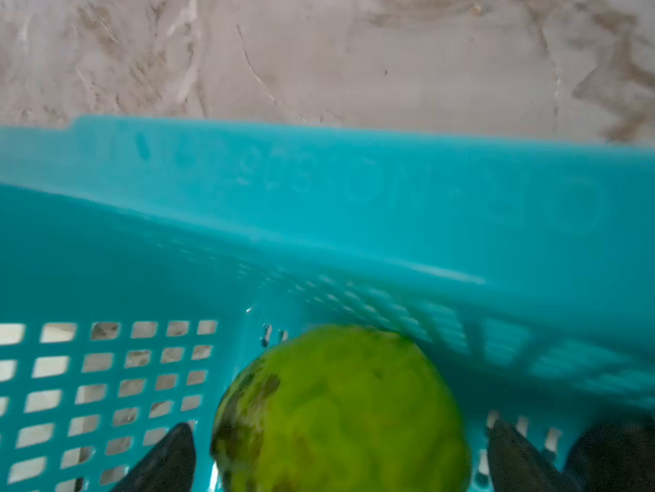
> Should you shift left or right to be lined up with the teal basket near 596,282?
Right.
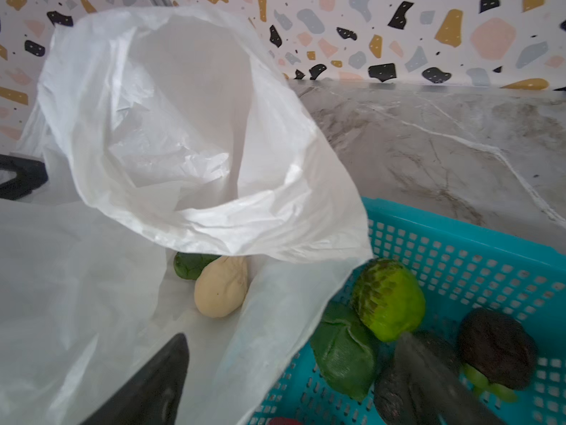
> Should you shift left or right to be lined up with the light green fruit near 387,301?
Right.
